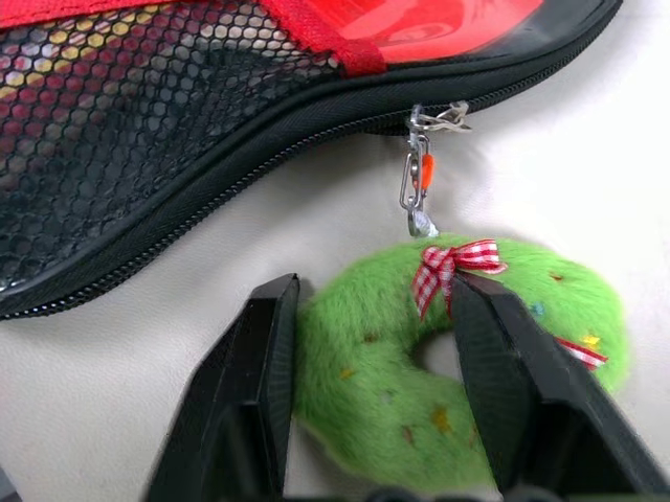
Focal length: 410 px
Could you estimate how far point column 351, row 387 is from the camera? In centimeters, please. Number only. 8.5
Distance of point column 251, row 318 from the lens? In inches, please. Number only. 3.0
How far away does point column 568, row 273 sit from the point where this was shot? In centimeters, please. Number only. 9.8
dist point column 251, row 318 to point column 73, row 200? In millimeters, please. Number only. 47
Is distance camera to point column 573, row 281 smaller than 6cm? nope
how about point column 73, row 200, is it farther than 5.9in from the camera nope
